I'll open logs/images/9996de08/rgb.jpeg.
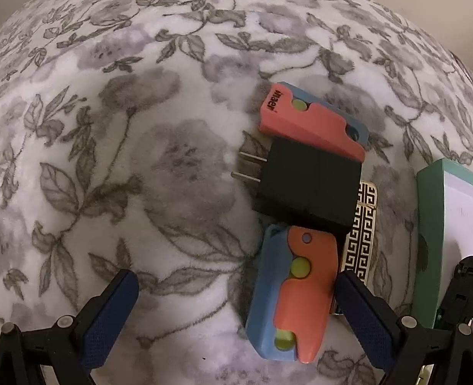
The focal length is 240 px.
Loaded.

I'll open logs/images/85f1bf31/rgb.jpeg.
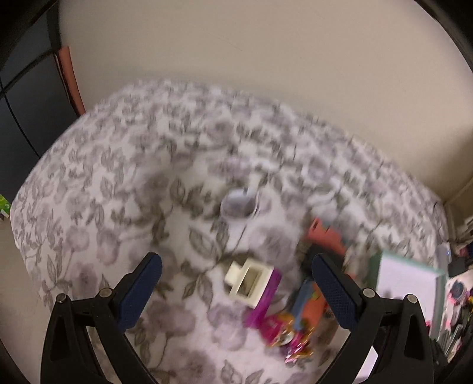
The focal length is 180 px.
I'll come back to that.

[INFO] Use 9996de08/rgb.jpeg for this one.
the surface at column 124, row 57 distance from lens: 0.17 meters
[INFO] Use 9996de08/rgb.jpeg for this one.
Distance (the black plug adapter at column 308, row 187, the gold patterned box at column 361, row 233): 0.05 meters
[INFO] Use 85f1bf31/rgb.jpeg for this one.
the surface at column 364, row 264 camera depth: 0.23 meters
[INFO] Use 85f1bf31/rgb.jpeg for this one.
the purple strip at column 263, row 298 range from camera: 0.19 meters
